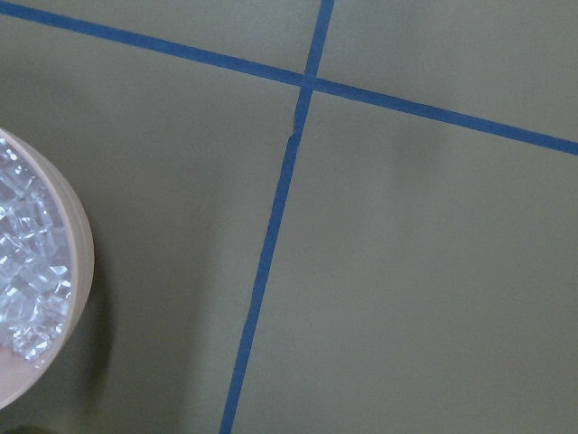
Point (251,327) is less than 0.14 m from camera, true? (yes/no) No
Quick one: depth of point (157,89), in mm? 336 mm
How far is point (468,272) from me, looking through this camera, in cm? 35.4 cm
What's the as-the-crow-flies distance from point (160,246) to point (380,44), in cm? 24.4 cm
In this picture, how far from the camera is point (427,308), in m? 0.355 m
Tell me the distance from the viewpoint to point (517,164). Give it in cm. 34.8 cm
